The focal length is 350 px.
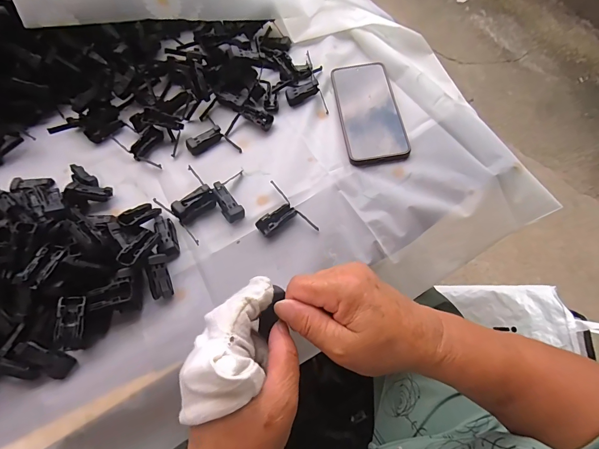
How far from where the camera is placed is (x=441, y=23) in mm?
1297

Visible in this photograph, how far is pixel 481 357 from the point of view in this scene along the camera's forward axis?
0.235m

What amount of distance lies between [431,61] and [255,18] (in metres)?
0.277

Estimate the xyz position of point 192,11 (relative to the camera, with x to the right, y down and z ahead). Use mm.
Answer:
(-146, -295, 492)

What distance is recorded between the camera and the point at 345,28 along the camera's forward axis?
0.537 meters

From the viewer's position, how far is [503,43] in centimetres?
128.2

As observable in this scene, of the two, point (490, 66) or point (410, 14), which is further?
point (410, 14)

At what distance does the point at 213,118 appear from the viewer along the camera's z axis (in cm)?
48.4

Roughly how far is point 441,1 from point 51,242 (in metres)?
1.644

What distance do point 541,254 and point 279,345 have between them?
36.15 inches

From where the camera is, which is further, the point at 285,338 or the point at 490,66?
the point at 490,66

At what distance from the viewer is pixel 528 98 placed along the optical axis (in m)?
1.159

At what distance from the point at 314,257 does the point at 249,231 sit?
8.2cm

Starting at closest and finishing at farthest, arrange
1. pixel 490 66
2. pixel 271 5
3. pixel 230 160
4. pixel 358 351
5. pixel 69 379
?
pixel 358 351, pixel 69 379, pixel 230 160, pixel 271 5, pixel 490 66

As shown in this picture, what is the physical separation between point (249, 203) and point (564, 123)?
1.227m

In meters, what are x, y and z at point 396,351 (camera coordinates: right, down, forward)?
(0.065, 0.085, 0.227)

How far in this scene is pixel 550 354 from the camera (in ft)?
0.826

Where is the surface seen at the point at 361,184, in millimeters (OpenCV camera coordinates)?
(76, -49, 414)

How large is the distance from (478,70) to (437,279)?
1158 mm

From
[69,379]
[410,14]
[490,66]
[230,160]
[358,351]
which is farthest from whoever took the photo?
[410,14]

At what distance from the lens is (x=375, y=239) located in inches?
14.93

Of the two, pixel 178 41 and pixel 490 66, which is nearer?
pixel 178 41

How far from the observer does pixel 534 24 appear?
1307 mm
